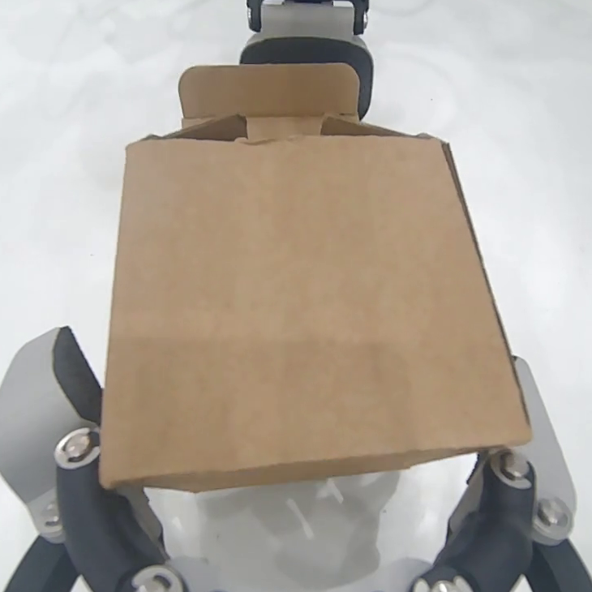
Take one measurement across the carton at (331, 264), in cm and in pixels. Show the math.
True span ≈ 8.2 cm
Edges: (114, 287), (477, 250)
Span in pixels = sqrt((477 - 114)^2 + (287 - 250)^2) = 365 px
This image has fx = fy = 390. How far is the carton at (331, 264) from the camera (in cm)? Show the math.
Depth = focal length * true span / span in pixels = 390 * 8.2 / 365 = 8.8 cm
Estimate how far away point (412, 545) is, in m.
0.143
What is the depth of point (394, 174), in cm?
9.7
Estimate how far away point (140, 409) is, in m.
0.071
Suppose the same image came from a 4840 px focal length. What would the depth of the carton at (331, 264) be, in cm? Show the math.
Depth = focal length * true span / span in pixels = 4840 * 8.2 / 365 = 108.7 cm
